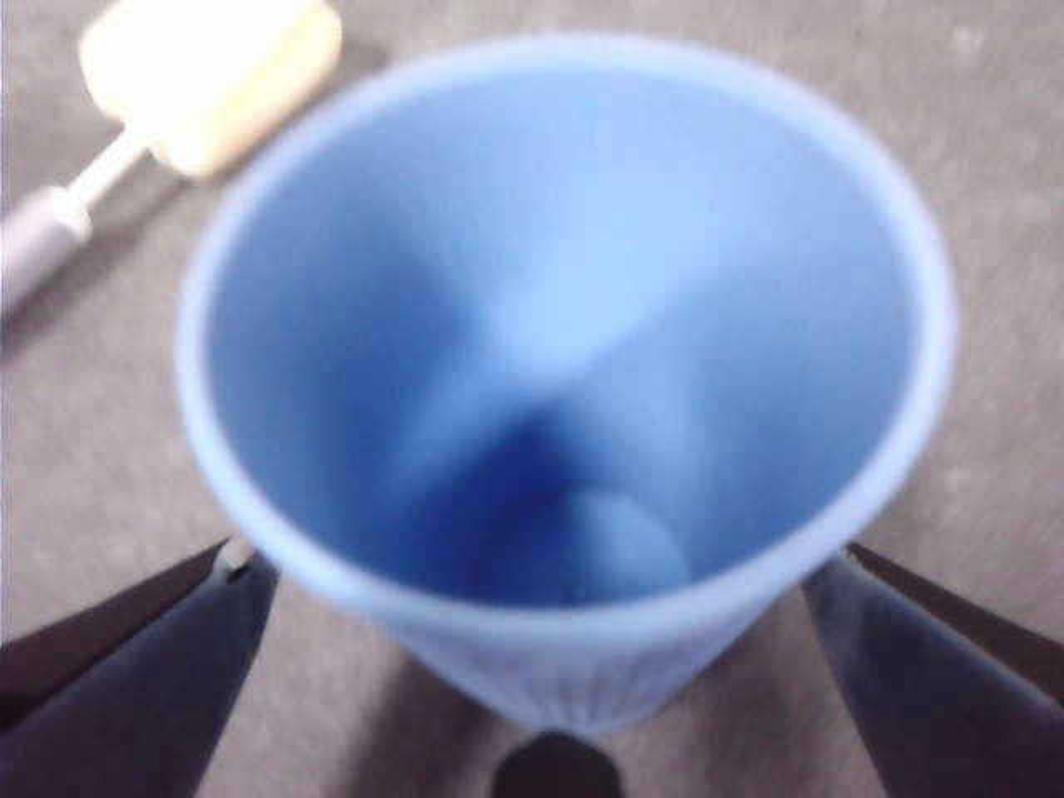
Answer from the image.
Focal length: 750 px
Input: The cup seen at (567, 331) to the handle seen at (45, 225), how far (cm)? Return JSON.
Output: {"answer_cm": 17.2}
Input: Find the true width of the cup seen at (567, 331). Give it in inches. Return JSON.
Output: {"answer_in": 3.0}
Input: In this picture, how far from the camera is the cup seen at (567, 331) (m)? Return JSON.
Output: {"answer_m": 0.137}
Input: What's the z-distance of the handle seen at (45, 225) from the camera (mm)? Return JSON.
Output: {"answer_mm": 217}
